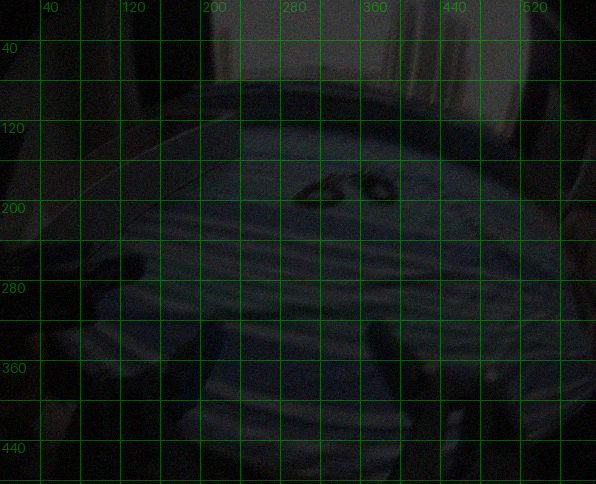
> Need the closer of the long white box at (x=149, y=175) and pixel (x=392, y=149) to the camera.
the long white box at (x=149, y=175)
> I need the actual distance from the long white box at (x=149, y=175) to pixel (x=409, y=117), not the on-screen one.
about 67.8 centimetres
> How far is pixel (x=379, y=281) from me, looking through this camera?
about 24.7 centimetres
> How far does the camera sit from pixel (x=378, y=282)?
about 24.7 centimetres
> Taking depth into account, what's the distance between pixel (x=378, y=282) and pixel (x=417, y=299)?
about 5.2 centimetres
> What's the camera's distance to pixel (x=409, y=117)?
about 52.4 centimetres
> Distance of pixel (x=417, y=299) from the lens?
about 23.5 centimetres
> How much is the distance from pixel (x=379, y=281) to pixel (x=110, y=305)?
about 33.1 centimetres
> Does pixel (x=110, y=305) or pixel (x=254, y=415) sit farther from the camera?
pixel (x=110, y=305)
